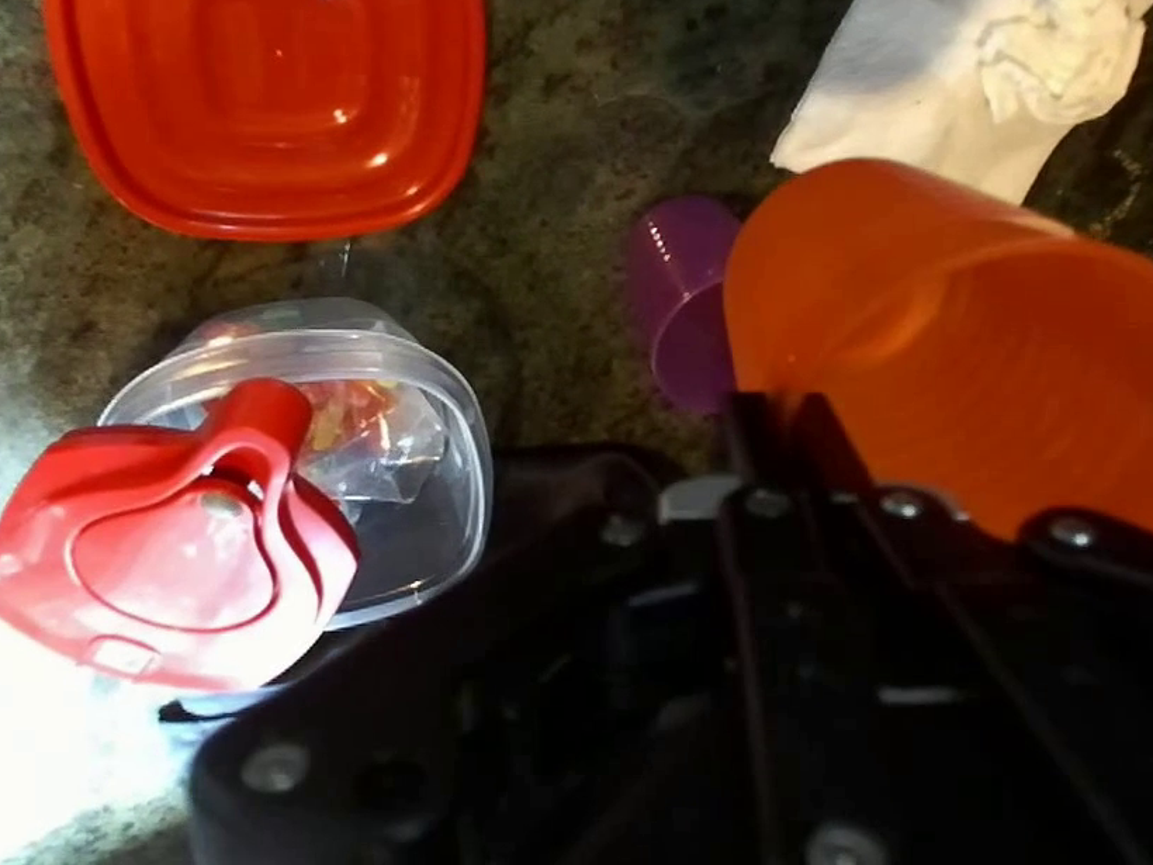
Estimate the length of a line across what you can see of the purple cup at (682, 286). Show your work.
Actual size ≈ 10.1 cm
Opposite edges: (678, 409), (685, 196)
Size in the image = √((685 - 678)² + (409 - 196)²) = 213 px
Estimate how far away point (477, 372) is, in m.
0.529
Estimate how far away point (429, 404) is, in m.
0.467
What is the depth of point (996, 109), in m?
0.478
